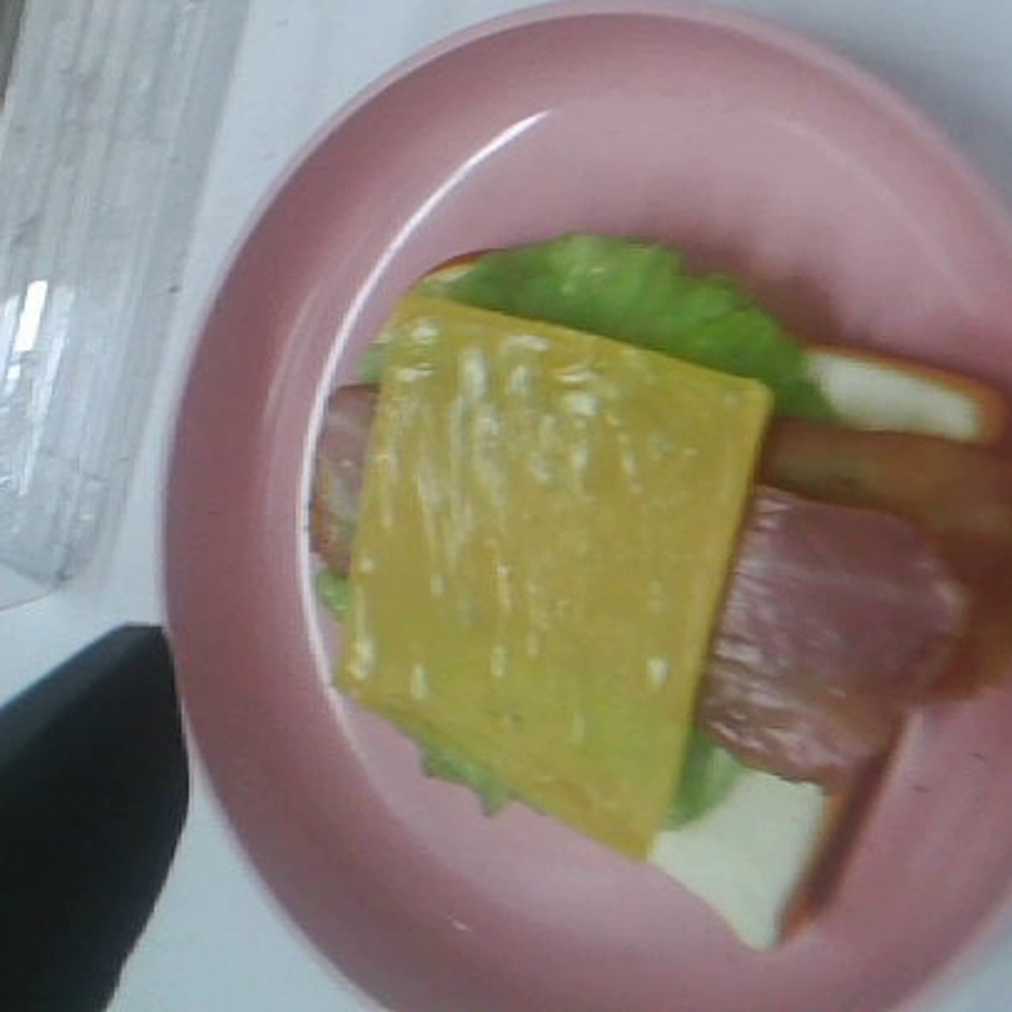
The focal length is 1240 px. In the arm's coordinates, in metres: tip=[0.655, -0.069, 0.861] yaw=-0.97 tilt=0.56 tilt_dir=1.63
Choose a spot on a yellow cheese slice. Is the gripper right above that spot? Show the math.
Yellow cheese slice: pixel (560, 471)
Going straight down, the gripper lands at: (877, 510)
Gap right in the image ~ -0.061 m
Gap up in the image ~ 0.002 m
Image right, in the arm's axes = (cos(yaw), sin(yaw)) = (cos(-0.97), sin(-0.97)) = (0.565, -0.825)
Image up, in the arm's axes = (-sin(yaw), cos(yaw)) = (0.825, 0.565)
Move = gap right * image right + gap up * image up = -0.061 * (0.565, -0.825) + 0.002 * (0.825, 0.565) = (-0.033, 0.051) m
Goal = tip + move = (0.655, -0.069) + (-0.033, 0.051) = (0.622, -0.018) m
Length of the move = sqrt((-0.033)**2 + 0.051**2) = 0.061 m
Lined up (within 0.02 m)? 0.061 >= 0.02, so no
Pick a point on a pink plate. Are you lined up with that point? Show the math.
Pink plate: pixel (692, 128)
Going straight down, the gripper lands at: (877, 510)
Gap right in the image ~ -0.049 m
Gap up in the image ~ 0.069 m
Image right, in the arm's axes = (cos(yaw), sin(yaw)) = (cos(-0.97), sin(-0.97)) = (0.565, -0.825)
Image up, in the arm's axes = (-sin(yaw), cos(yaw)) = (0.825, 0.565)
Move = gap right * image right + gap up * image up = -0.049 * (0.565, -0.825) + 0.069 * (0.825, 0.565) = (0.029, 0.079) m
Goal = tip + move = (0.655, -0.069) + (0.029, 0.079) = (0.684, 0.010) m
Length of the move = sqrt(0.029**2 + 0.079**2) = 0.084 m
Lined up (within 0.02 m)? 0.084 >= 0.02, so no
